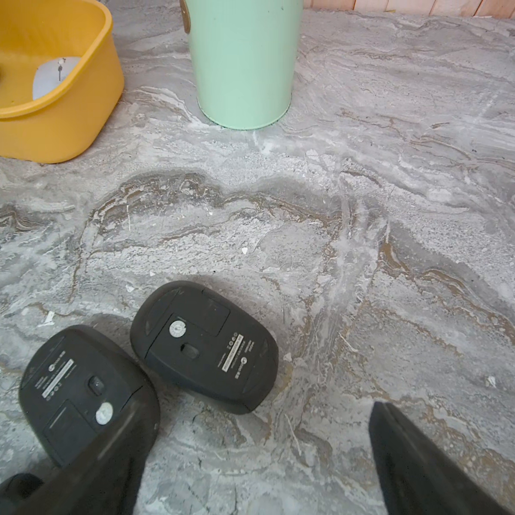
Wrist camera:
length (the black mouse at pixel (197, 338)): 0.099m
